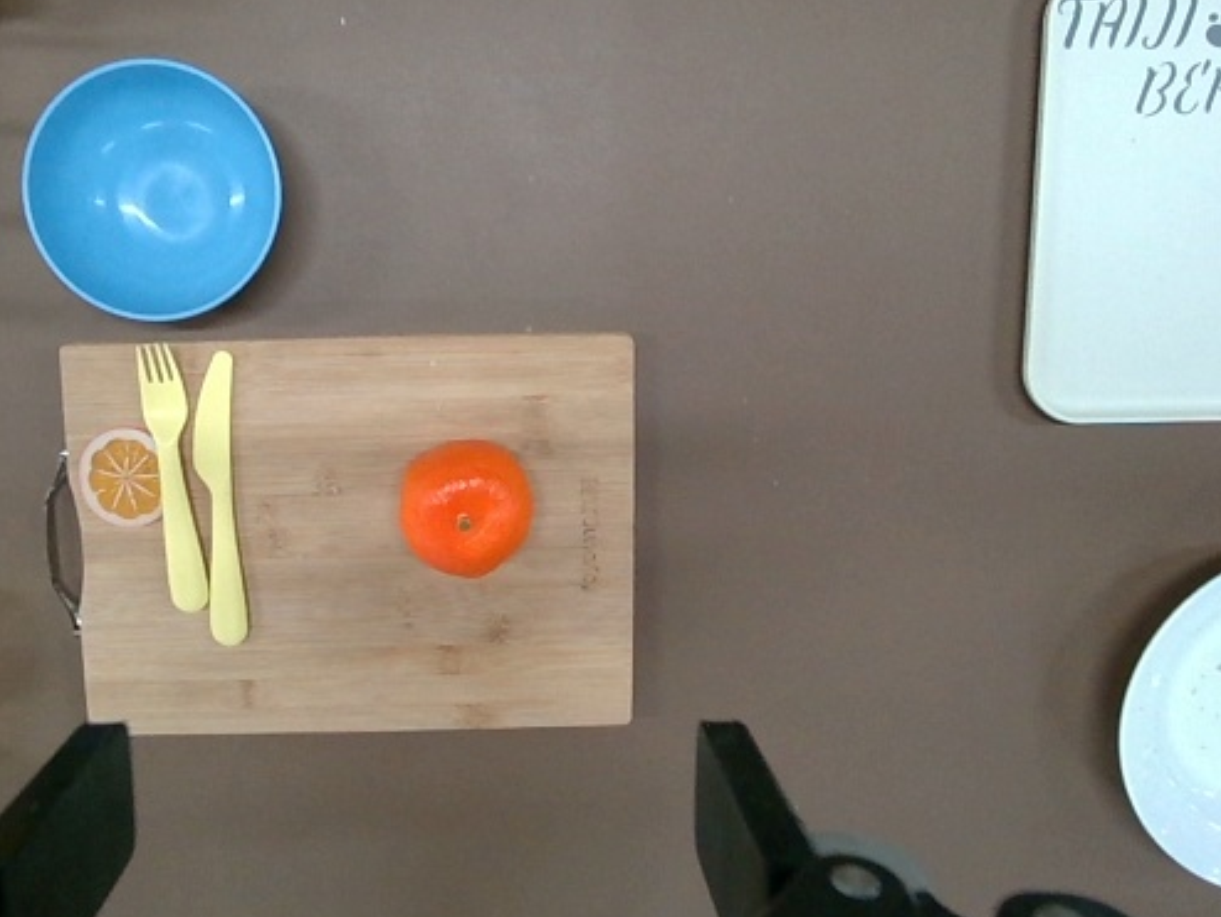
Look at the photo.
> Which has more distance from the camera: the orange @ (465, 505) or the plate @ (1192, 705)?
The plate.
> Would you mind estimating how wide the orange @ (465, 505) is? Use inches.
About 2.7 in.
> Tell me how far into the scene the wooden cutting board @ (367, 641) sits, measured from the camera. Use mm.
570 mm from the camera.
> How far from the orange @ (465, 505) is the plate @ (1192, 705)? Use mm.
roughly 474 mm
